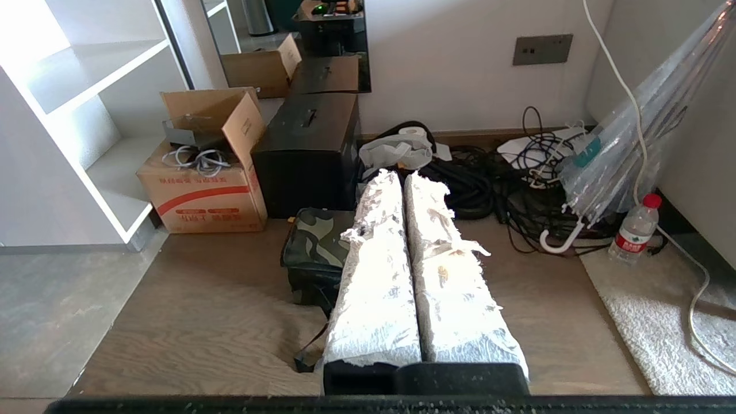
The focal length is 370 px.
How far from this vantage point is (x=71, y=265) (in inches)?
43.25

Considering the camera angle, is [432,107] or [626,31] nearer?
[626,31]

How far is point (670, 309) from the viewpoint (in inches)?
33.44

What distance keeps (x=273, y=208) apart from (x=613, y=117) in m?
0.943

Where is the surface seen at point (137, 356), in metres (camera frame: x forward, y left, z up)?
(0.857, 0.542, -0.346)

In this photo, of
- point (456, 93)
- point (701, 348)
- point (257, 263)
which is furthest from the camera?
point (456, 93)

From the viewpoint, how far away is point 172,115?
46.43 inches

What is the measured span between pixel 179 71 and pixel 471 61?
100.1cm

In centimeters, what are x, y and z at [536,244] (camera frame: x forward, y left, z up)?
(102.9, -46.7, -10.0)

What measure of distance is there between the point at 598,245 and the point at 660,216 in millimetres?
235

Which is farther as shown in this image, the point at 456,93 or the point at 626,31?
the point at 456,93

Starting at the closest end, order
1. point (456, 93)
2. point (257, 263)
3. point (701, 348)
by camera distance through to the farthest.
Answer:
1. point (701, 348)
2. point (257, 263)
3. point (456, 93)

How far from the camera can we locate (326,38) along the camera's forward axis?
120.1 centimetres

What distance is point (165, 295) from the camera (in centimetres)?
99.0

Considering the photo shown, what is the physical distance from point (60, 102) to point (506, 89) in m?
1.295

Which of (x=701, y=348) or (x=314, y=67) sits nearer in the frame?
(x=701, y=348)

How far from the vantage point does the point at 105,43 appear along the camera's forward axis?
119.4 cm

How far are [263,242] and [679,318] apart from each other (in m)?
1.076

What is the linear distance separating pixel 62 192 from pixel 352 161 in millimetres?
739

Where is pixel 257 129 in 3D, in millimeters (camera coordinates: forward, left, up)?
(1122, 340, 242)

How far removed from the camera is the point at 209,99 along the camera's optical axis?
45.07 inches

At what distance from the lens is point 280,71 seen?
141.4 centimetres

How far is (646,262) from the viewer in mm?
951
